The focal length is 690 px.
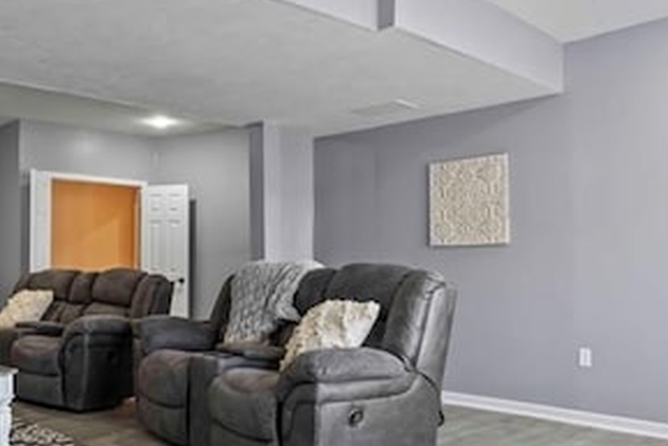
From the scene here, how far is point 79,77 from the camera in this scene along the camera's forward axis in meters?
4.29

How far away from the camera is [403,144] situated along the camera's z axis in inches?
235

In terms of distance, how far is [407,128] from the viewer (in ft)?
19.5

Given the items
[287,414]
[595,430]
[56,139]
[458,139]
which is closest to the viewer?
[287,414]

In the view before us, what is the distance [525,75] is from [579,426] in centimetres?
231

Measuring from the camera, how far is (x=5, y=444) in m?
3.24

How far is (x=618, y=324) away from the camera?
4.69 meters

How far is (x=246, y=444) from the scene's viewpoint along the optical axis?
3.07m

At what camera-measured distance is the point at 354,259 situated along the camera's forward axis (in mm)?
6294

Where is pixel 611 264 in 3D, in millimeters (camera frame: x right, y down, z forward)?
(1784, 284, 4755)

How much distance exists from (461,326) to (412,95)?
5.98ft

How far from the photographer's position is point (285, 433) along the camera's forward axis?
2.92 m

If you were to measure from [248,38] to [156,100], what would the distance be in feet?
5.00

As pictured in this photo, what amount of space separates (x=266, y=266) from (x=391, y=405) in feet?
4.85

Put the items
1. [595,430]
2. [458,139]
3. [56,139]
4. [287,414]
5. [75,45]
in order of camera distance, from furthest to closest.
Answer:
1. [56,139]
2. [458,139]
3. [595,430]
4. [75,45]
5. [287,414]

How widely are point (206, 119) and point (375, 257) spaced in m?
1.88

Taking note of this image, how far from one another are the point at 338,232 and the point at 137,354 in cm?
265

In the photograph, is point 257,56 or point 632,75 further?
point 632,75

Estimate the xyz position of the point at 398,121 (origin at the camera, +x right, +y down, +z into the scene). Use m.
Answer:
(0.51, -0.84, 5.92)

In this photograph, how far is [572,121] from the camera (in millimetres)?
4999

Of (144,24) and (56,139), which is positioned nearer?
(144,24)

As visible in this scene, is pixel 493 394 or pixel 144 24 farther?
pixel 493 394

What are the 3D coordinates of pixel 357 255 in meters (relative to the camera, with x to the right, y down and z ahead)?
(0.18, 0.30, 6.29)
